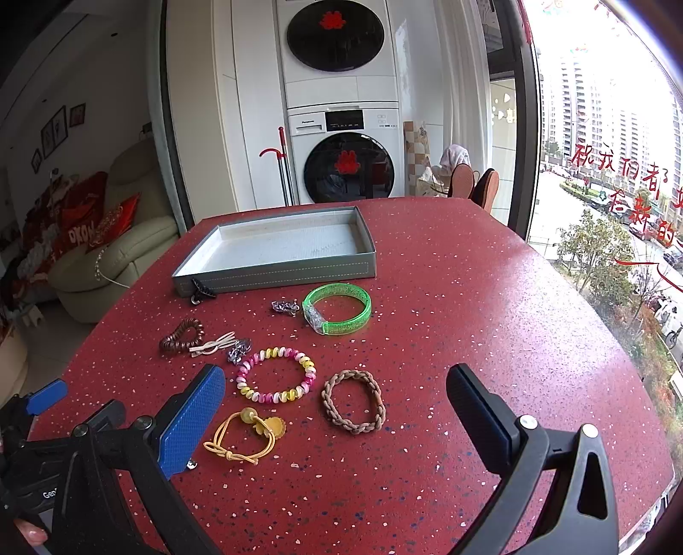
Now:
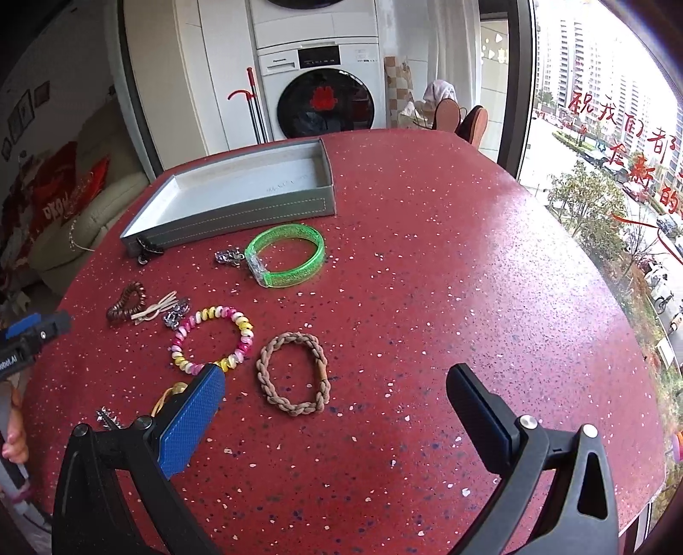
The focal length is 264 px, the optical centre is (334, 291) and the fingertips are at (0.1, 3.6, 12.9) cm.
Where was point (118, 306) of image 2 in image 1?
[172, 338]
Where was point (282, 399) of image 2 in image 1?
[346, 421]
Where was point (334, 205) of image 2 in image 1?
[375, 269]
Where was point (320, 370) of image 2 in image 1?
[376, 398]
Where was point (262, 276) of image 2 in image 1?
[320, 325]
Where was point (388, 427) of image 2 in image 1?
[432, 441]
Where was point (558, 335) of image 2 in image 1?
[561, 368]
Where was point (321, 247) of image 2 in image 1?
[369, 304]
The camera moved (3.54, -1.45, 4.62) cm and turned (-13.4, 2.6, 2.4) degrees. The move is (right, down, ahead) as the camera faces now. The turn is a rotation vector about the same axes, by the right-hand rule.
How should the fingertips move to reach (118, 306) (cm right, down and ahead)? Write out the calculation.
Match in image 1: (172, 338)
Lens distortion: too large to triangulate
Estimated depth: about 21.9 cm
Right of the camera: about -24.0 cm
Down from the camera: about 1.7 cm
From the fingertips = (right, down, depth) - fingertips = (-24.0, 1.7, 21.9) - (0.1, 3.6, 12.9) = (-24.1, -1.9, 9.0) cm
Between the fingers? no
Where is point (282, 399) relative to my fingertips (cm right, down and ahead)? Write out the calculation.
Match in image 1: (346, 421)
Lens distortion: too large to triangulate
Estimated depth: about 15.0 cm
Right of the camera: about -3.2 cm
Down from the camera: about 6.6 cm
From the fingertips = (right, down, depth) - fingertips = (-3.2, 6.6, 15.0) - (0.1, 3.6, 12.9) = (-3.3, 3.0, 2.1) cm
Between the fingers? no
